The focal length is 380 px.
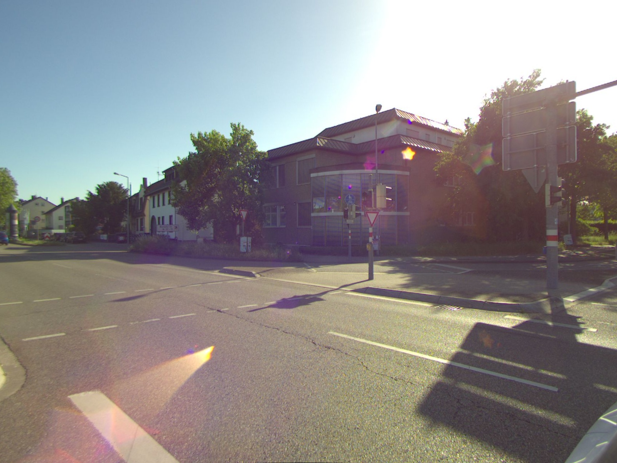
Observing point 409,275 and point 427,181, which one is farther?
point 427,181

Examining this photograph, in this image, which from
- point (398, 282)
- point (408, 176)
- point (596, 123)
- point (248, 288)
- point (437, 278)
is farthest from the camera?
point (408, 176)

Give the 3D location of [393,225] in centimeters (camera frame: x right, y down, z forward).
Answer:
(685, -44, 3102)

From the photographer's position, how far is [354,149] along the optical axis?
34.9m

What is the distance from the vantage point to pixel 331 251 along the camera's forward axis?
24930mm

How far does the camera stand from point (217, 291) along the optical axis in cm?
941

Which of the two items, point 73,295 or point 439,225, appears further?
point 439,225

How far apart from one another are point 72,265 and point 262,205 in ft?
60.8

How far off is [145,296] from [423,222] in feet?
96.1

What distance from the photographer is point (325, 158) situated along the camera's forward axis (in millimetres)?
33324

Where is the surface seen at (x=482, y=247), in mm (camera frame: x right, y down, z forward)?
(11242, 997, 24770)

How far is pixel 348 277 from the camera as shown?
12.5 metres

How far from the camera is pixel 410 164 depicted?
31.8 m

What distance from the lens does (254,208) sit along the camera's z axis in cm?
3283

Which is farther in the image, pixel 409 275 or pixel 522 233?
pixel 522 233

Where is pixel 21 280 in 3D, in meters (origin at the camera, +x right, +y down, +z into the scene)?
(-8.36, 1.38, 11.09)

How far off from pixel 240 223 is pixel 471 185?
23557 millimetres

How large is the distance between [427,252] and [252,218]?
1584cm

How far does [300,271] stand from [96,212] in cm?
5642

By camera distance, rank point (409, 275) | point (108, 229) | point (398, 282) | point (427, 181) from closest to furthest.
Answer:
point (398, 282), point (409, 275), point (427, 181), point (108, 229)

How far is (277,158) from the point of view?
37.3 m

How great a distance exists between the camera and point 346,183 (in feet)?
101

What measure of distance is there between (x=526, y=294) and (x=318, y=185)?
80.8 feet
